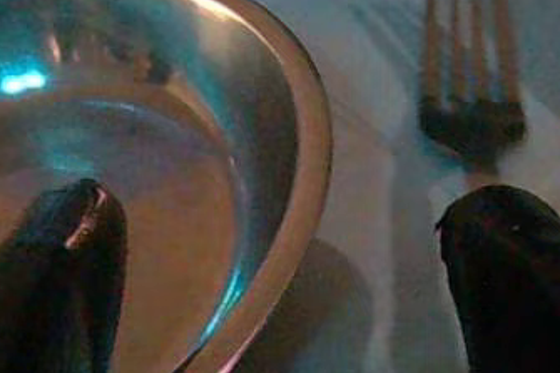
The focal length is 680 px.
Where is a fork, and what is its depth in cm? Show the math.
Pixel: (468, 99)
Endpoints: (422, 73), (517, 64)
Size in the image = sqrt((517 - 422)^2 + (73 - 64)^2) = 95 px
Actual size: about 2.2 cm
Depth = focal length * actual size / size in the image = 680 * 2.2 / 95 = 15.7 cm
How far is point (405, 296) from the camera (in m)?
0.119
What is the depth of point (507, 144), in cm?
14.2
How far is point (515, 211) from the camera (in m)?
0.089
